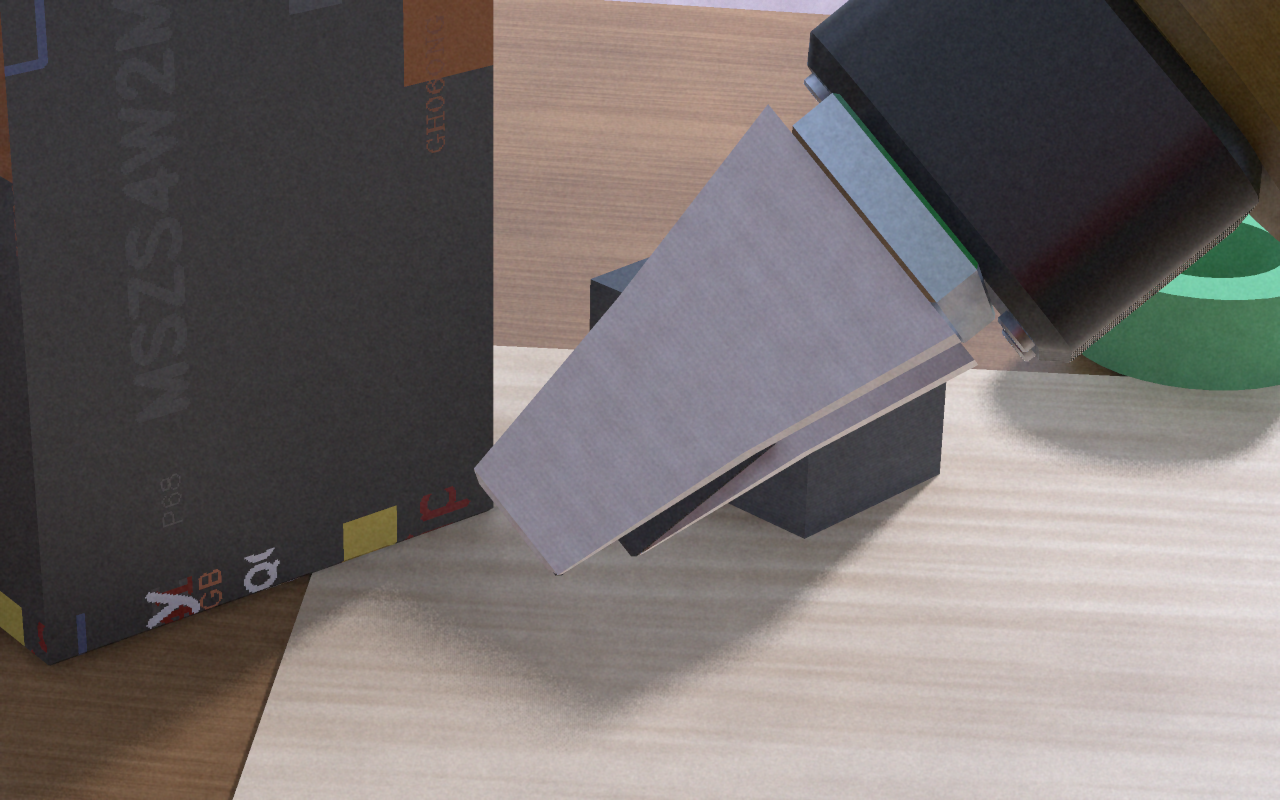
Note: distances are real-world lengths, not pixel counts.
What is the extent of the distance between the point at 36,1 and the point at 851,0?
15.7 cm

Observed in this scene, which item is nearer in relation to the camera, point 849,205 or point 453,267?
point 849,205

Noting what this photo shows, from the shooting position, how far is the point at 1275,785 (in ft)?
1.508

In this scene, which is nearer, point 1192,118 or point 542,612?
point 1192,118

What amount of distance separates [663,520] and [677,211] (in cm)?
28.7

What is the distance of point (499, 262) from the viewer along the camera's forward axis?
63.8 cm

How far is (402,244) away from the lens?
500 millimetres

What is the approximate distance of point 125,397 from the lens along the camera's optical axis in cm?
47.4

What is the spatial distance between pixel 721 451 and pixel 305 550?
0.693 feet

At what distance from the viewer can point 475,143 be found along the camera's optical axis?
0.502 meters

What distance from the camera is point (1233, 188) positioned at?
0.319 m

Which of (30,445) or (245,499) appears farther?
(245,499)

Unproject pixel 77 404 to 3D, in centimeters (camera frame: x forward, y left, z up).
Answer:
(46.9, 8.6, -0.1)

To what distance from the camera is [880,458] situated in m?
0.536

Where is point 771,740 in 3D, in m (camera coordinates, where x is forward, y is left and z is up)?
(0.468, -0.020, -0.052)

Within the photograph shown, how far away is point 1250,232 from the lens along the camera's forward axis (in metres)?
0.612

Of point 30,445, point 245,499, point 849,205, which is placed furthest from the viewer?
point 245,499

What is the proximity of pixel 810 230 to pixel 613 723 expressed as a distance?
0.185 m

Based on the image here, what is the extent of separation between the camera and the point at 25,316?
45.7 centimetres

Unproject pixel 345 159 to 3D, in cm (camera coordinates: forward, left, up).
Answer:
(48.6, 4.7, 3.8)

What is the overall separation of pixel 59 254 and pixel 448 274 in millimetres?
75

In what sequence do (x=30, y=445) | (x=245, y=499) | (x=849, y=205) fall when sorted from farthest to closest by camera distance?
(x=245, y=499) → (x=30, y=445) → (x=849, y=205)

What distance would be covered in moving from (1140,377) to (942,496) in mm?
66
